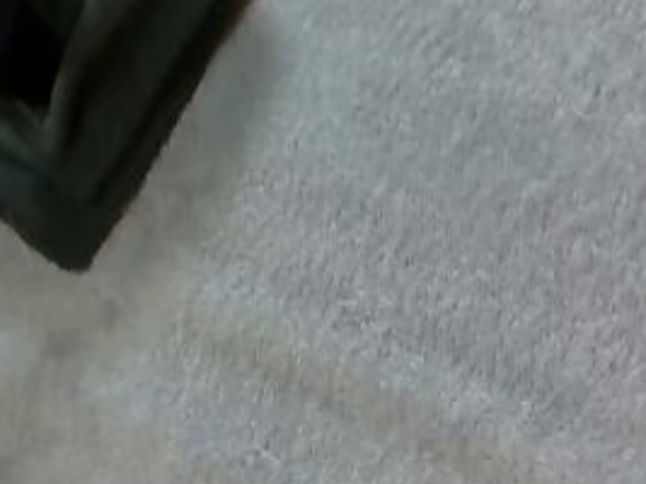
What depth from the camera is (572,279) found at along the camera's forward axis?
0.467 meters

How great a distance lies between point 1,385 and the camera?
1.904ft

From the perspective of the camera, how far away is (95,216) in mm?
574

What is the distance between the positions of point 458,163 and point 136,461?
158mm

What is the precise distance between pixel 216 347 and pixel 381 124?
0.322ft

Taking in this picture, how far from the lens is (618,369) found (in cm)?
45.0

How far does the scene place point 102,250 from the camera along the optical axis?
22.65 inches

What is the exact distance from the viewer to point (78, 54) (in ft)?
1.776

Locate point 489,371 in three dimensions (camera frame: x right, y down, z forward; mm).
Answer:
(53, 41, 471)

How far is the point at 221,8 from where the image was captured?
581 millimetres

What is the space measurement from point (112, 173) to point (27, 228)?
0.135ft

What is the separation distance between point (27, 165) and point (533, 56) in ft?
0.645

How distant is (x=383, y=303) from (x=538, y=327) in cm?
5.7

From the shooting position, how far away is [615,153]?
0.473m

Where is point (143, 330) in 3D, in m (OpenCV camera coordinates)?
(-0.067, 0.033, 0.551)

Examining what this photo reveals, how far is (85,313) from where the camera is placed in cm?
56.9

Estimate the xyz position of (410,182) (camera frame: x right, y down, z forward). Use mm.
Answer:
(29, -20, 510)
